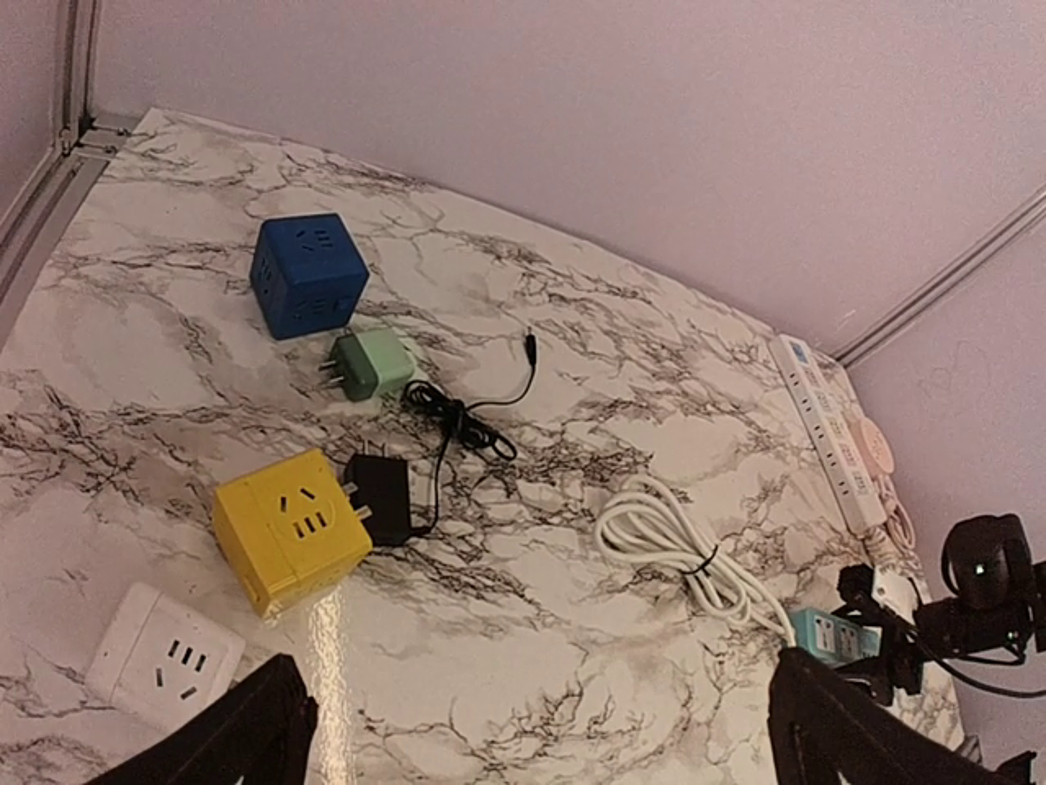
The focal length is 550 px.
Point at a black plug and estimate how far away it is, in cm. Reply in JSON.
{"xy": [379, 478], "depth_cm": 31.0}
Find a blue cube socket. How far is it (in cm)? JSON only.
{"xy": [311, 273], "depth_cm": 31.8}
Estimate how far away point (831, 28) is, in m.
0.422
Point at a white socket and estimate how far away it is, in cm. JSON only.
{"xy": [165, 663], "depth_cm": 17.4}
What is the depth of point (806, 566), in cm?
53.2
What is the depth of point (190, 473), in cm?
27.1
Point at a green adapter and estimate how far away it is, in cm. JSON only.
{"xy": [368, 363], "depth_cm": 34.6}
